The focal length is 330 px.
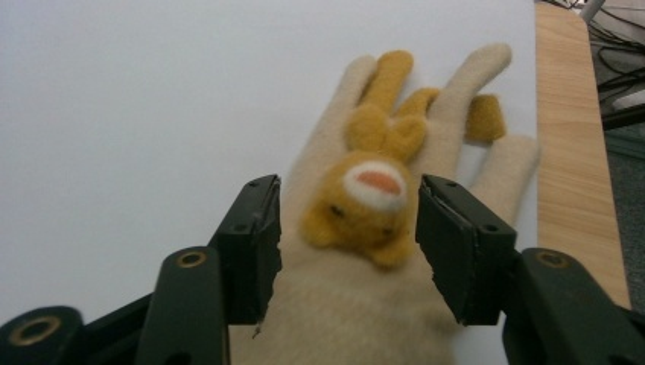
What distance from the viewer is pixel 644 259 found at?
29.32 inches

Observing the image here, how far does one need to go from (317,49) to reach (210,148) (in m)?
0.108

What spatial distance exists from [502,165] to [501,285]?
0.378 feet

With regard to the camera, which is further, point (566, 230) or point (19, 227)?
point (566, 230)

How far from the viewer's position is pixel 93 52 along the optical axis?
0.221m

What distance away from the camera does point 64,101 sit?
0.636 ft

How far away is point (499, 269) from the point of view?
71mm

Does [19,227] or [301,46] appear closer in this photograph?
[19,227]

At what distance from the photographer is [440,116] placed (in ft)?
0.581

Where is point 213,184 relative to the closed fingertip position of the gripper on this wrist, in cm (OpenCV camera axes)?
(-6.1, -0.5, 4.9)

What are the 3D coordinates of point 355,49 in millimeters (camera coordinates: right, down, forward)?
(23, -93, 231)

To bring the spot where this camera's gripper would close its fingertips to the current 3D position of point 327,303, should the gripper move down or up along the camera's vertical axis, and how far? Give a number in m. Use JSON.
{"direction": "down", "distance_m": 0.039}

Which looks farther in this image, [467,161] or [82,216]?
[467,161]

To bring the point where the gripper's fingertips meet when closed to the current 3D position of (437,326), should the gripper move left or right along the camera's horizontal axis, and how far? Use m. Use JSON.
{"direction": "right", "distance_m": 0.030}

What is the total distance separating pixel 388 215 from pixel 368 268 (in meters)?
0.024

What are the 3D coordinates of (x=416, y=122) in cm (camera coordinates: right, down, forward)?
(4.8, -3.1, 17.0)

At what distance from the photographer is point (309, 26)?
245 millimetres

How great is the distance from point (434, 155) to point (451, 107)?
33 millimetres

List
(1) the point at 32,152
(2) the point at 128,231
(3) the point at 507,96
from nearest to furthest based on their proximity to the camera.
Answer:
(2) the point at 128,231
(1) the point at 32,152
(3) the point at 507,96

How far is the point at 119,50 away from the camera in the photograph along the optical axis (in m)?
0.222

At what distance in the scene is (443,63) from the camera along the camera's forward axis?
0.744ft

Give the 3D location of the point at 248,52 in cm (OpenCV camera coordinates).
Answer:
(-5.0, -8.8, 22.5)

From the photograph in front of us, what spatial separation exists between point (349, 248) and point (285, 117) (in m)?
0.089

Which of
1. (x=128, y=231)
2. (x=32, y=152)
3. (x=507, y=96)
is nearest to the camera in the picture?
(x=128, y=231)

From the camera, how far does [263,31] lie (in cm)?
23.9

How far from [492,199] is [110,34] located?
268mm

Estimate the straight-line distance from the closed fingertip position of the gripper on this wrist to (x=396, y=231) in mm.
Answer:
32
